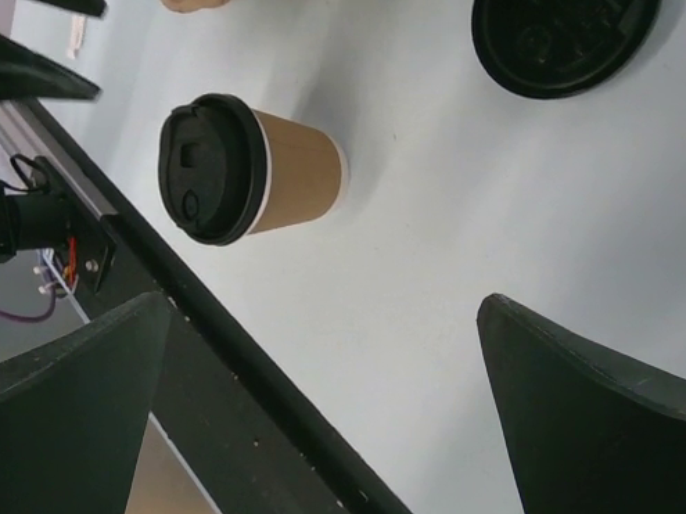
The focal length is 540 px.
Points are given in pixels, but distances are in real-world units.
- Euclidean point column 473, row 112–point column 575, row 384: 24.6 cm
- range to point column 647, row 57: 25.8 cm
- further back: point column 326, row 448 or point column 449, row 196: point column 326, row 448
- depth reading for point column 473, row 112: 31.5 cm
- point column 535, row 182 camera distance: 29.6 cm
